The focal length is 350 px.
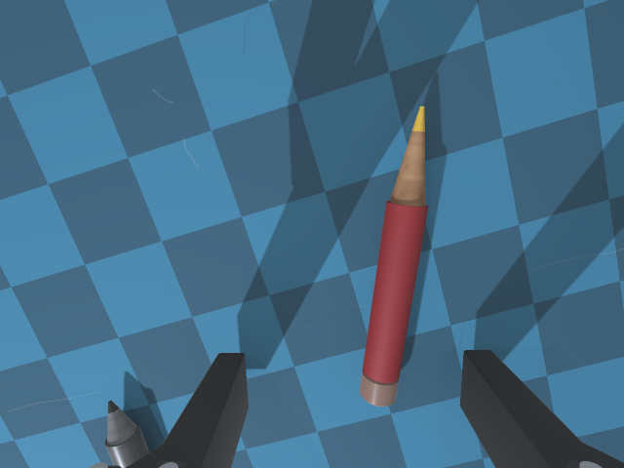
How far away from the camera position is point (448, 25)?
10.6cm

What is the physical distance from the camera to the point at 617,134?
0.111 meters

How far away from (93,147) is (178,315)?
0.065 metres

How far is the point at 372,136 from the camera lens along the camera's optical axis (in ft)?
0.372

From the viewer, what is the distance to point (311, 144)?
4.50 inches

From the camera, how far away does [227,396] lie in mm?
100

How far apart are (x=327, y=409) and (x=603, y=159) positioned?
0.429ft

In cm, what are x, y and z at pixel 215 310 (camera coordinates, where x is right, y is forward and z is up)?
(-3.5, 12.8, -2.8)

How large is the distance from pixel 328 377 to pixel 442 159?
8.9cm

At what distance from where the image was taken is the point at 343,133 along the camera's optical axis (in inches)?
4.46

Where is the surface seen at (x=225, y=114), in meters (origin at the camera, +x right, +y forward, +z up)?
(-0.028, 0.113, 0.039)

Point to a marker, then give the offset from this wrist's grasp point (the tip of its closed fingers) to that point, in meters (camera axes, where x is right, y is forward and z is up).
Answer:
(396,274), offset (0.012, -0.014, 0.039)

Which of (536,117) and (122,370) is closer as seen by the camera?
(536,117)

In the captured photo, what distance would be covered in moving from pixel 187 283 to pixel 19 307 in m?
0.065

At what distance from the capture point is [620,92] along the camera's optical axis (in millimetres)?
109

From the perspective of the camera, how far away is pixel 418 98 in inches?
4.35
